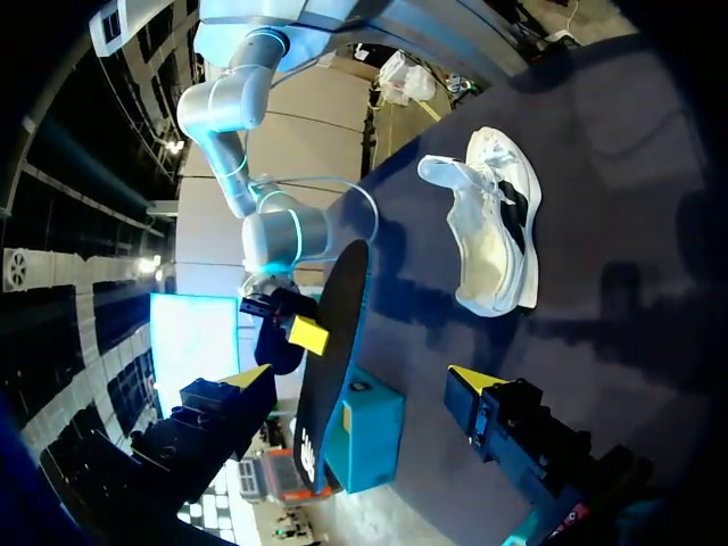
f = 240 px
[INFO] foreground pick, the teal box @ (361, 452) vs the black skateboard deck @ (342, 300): the black skateboard deck
